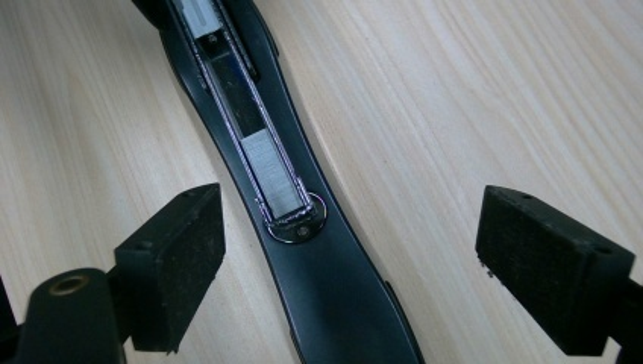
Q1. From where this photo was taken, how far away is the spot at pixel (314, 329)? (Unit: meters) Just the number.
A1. 0.142

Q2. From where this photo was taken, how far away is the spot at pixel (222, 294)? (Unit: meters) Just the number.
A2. 0.160

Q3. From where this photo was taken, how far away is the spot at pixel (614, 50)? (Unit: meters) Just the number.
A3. 0.176

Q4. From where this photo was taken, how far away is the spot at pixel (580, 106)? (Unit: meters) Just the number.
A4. 0.172

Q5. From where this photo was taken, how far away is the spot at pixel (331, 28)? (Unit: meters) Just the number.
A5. 0.180

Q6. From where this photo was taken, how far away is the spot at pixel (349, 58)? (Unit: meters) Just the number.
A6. 0.177

